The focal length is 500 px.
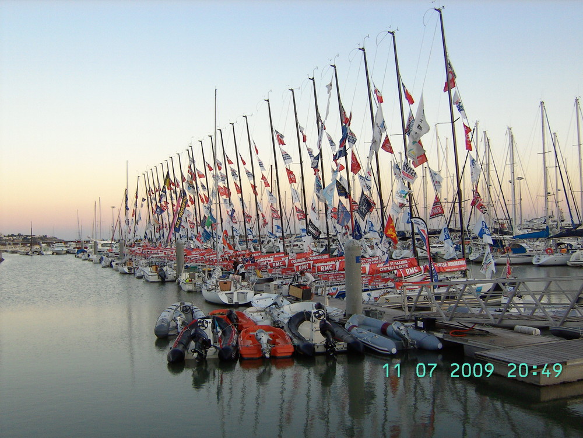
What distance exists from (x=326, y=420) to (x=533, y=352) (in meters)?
7.38

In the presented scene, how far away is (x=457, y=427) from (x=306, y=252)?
28662mm

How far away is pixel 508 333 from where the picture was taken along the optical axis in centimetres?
1983

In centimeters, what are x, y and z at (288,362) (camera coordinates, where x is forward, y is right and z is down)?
(2020, -13, 575)

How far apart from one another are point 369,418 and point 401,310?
12984mm

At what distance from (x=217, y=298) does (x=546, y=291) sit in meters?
24.3

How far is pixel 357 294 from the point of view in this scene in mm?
24938

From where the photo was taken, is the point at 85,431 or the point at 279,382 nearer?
the point at 85,431

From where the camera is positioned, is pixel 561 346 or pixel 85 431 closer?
pixel 85 431

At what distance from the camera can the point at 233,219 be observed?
50.3 meters

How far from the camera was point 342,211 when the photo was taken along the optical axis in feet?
109

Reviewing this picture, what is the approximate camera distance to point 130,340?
85.7ft

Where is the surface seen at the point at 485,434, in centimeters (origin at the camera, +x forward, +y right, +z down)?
(1282, 494, 549)

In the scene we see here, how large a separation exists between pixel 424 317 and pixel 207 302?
70.5 ft

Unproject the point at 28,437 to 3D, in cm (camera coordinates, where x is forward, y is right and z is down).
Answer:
(1343, -703, 583)

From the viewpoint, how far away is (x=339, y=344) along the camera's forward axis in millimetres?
20984

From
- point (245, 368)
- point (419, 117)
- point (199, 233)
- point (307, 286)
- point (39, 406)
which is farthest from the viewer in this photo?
point (199, 233)

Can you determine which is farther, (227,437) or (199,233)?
(199,233)

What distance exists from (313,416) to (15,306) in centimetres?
3364

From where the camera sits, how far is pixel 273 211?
4634cm

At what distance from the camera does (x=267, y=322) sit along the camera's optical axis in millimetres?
25812

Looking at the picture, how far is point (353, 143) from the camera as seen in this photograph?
1242 inches

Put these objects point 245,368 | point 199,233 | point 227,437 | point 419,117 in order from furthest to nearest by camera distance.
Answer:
point 199,233 > point 419,117 > point 245,368 > point 227,437
